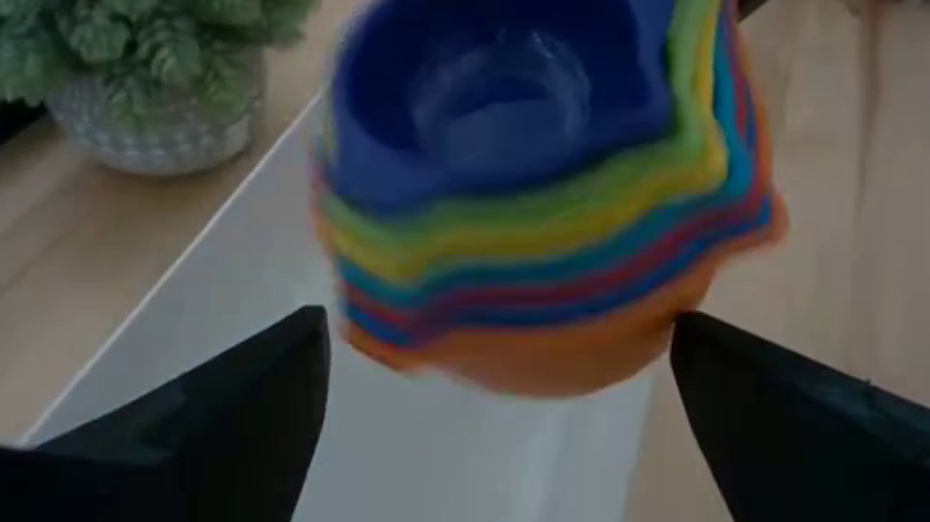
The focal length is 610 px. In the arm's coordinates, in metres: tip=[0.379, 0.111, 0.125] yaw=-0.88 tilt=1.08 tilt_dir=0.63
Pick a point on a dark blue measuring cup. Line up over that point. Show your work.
Dark blue measuring cup: pixel (500, 83)
Where the gripper would land: (517, 344)
Offset right in the picture ≈ -0.009 m
Offset up in the picture ≈ 0.023 m
Picture right, in the arm's axes = (cos(yaw), sin(yaw)) = (cos(-0.88), sin(-0.88)) = (0.637, -0.771)
Picture up, in the arm's axes = (-sin(yaw), cos(yaw)) = (0.771, 0.637)
Move = offset right × picture right + offset up × picture up = -0.009 × (0.637, -0.771) + 0.023 × (0.771, 0.637) = (0.012, 0.022) m
Goal = tip + move = (0.379, 0.111) + (0.012, 0.022) = (0.391, 0.133) m
Distance to move = √(0.012² + 0.022²) = 0.025 m
Already lined up (within 0.02 m)? 0.025 ≥ 0.02, so no
